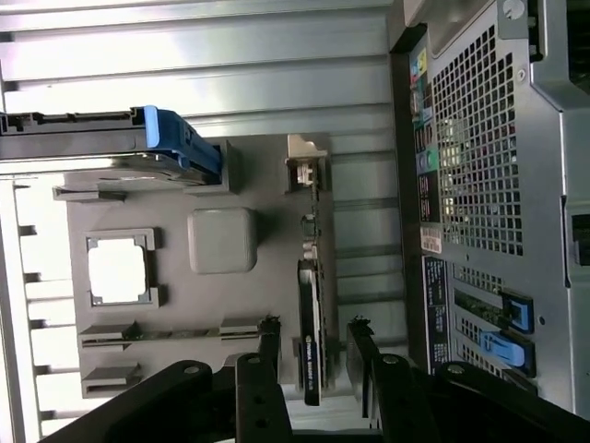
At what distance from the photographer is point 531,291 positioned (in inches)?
6.29

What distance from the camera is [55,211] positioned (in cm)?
30.7

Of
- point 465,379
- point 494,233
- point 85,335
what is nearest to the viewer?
point 465,379

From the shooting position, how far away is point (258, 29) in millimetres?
297

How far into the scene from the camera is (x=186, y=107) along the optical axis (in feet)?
0.991

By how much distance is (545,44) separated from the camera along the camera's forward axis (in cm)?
14.9

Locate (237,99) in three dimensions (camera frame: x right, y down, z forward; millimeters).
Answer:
(-47, -105, 301)

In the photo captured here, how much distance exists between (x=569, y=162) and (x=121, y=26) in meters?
0.330

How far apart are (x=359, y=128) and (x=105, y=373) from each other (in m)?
0.291

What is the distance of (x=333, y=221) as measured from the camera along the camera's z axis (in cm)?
30.4

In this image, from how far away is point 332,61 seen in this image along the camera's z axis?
0.978 feet

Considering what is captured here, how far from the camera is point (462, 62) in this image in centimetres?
20.3

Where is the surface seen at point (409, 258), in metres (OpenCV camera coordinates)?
(0.093, 0.026, 0.292)

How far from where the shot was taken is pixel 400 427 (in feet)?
0.239

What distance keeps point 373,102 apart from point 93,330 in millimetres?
294

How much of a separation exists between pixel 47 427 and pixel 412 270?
0.344 meters

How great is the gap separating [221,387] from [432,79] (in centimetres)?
23.5

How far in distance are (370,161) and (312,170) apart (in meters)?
0.100

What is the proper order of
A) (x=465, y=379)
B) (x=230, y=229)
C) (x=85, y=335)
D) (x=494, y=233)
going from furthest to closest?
(x=85, y=335) → (x=494, y=233) → (x=230, y=229) → (x=465, y=379)

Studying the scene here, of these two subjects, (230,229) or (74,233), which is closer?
(230,229)

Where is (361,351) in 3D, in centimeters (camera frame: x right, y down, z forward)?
(2.2, 4.0, 11.7)

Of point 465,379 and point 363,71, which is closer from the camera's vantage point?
point 465,379
